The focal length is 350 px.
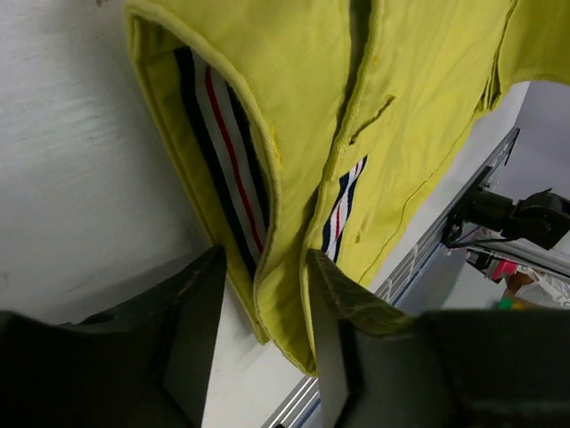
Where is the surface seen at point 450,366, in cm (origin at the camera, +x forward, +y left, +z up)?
(3.3, -1.6, -1.4)

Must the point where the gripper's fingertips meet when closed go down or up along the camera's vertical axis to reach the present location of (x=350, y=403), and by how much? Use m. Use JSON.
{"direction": "down", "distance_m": 0.020}

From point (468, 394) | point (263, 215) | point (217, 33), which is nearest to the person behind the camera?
point (468, 394)

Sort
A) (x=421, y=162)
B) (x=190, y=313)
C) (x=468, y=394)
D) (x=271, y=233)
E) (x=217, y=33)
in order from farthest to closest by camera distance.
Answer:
1. (x=421, y=162)
2. (x=271, y=233)
3. (x=190, y=313)
4. (x=217, y=33)
5. (x=468, y=394)

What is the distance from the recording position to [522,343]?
3.2 centimetres

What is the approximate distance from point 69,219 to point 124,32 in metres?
0.053

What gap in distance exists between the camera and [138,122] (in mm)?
103

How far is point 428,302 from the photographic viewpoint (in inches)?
29.72

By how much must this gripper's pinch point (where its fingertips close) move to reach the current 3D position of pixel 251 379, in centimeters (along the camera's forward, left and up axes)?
(8.3, 1.2, -9.1)

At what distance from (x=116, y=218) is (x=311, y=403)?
335 mm

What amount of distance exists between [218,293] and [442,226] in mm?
502

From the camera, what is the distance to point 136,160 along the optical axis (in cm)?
10.7

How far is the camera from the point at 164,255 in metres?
0.131

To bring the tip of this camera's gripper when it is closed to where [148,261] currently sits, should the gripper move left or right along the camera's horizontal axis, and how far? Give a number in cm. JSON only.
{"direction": "left", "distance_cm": 4.2}

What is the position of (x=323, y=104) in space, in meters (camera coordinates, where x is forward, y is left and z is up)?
(0.102, -0.013, 0.033)

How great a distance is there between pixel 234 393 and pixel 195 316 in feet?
0.478

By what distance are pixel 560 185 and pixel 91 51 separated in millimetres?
975

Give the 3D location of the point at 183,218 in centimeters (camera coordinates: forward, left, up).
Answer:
(13.1, 3.6, -0.1)

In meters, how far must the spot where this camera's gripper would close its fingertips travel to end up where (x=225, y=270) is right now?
0.019

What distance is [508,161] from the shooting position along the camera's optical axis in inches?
32.40

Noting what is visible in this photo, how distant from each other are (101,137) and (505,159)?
0.911 metres

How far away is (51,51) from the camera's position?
0.262ft

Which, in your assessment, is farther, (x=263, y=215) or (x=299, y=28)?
(x=263, y=215)

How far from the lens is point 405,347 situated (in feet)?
0.142

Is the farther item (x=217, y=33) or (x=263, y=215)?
(x=263, y=215)

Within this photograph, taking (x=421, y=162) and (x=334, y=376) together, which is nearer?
(x=334, y=376)

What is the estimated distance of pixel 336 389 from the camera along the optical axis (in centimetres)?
7.9
